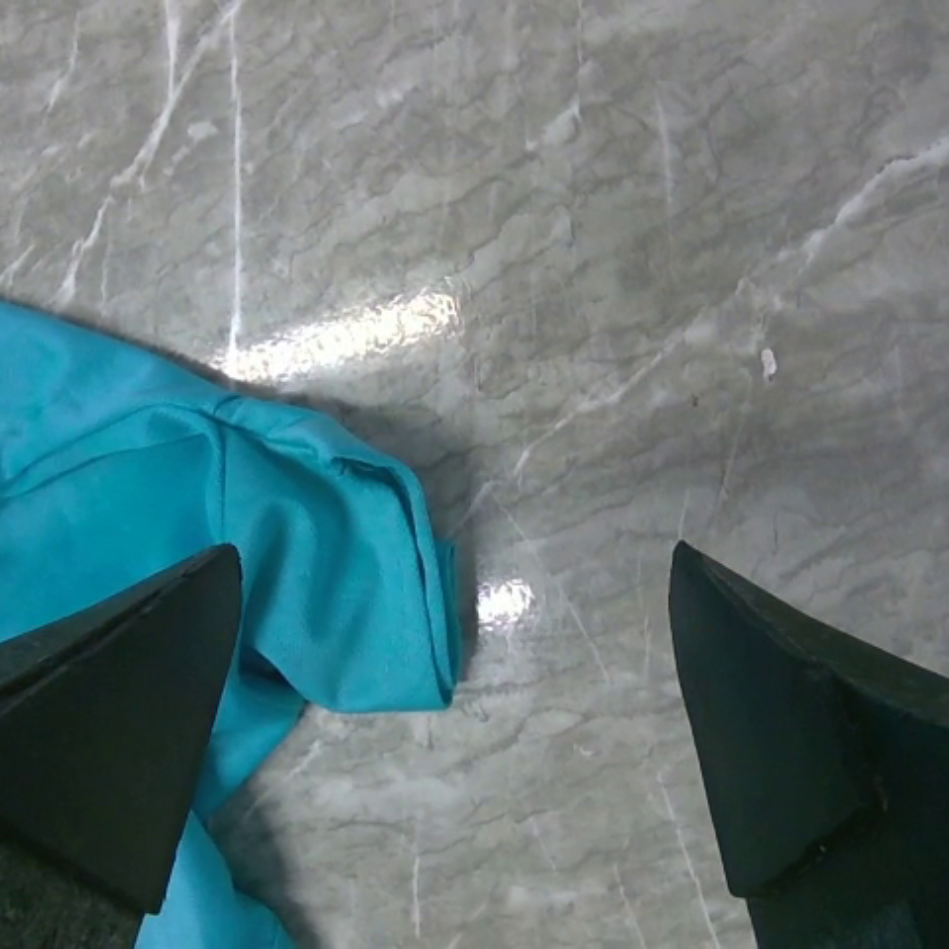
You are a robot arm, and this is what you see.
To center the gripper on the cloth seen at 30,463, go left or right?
left
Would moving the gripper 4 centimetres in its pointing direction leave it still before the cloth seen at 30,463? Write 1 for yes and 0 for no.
1
